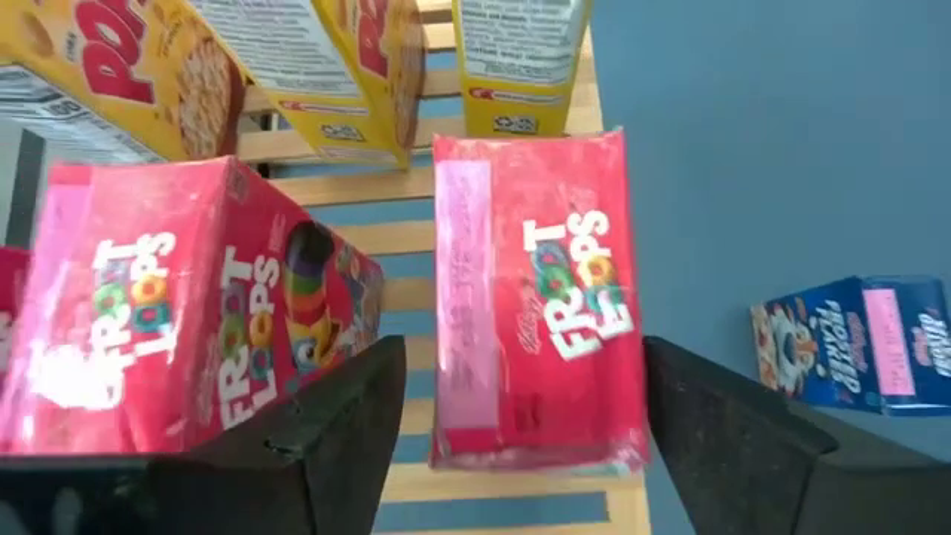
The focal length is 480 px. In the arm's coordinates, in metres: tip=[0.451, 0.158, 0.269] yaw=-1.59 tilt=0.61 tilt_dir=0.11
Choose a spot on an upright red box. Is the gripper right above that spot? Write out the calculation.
Upright red box: at (543, 314)
Going straight down, the gripper lands at: (524, 356)
Offset right in the image ≈ 0.004 m
Offset up in the image ≈ 0.007 m
Image right, in the arm's axes = (cos(yaw), sin(yaw)) = (cos(-1.59), sin(-1.59)) = (-0.019, -1.000)
Image up, in the arm's axes = (-sin(yaw), cos(yaw)) = (1.000, -0.019)
Move = offset right · image right + offset up · image up = 0.004 · (-0.019, -1.000) + 0.007 · (1.000, -0.019) = (0.007, -0.004) m
Target = tip + move = (0.451, 0.158) + (0.007, -0.004) = (0.458, 0.154) m
Length of the move = √(0.007² + (-0.004)²) = 0.008 m
Lined up (within 0.02 m)? 0.008 < 0.02, so yes
